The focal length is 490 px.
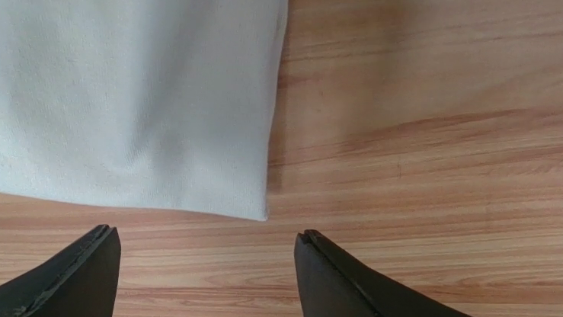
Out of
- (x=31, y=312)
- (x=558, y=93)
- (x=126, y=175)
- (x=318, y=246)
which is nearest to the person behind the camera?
(x=31, y=312)

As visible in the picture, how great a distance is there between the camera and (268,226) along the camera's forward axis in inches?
8.06

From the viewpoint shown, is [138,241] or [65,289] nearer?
[65,289]

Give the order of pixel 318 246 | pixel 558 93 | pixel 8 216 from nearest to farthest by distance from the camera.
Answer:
pixel 318 246 → pixel 558 93 → pixel 8 216

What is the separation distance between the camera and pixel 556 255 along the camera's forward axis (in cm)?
20.2

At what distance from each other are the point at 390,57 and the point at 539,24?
0.04 m

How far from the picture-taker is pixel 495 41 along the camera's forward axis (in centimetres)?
14.1

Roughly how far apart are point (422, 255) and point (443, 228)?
1.9 cm

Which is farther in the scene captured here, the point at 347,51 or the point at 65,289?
the point at 347,51

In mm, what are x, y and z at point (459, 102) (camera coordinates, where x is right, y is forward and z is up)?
(52, 156, 16)

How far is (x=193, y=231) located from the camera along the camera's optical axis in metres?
0.21

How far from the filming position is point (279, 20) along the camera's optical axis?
13.9 centimetres

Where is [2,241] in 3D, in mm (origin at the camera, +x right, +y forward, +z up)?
(-141, 230, -42)

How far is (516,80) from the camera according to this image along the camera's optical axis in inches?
5.87

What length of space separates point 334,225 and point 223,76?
0.08m

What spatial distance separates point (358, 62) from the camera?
5.81 inches

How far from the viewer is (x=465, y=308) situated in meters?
0.23

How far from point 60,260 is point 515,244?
16.7cm

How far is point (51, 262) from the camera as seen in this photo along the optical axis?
106 millimetres

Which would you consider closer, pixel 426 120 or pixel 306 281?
pixel 306 281

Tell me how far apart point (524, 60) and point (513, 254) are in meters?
0.09

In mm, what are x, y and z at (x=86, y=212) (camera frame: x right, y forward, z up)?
(-87, 208, -24)

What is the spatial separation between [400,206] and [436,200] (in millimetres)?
13
